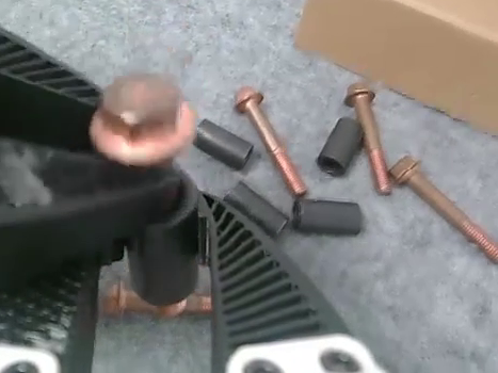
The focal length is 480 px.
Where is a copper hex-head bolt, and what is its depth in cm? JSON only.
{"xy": [358, 96], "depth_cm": 31.2}
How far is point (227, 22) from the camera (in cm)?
36.0
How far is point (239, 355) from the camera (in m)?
0.075
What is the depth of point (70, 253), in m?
0.089
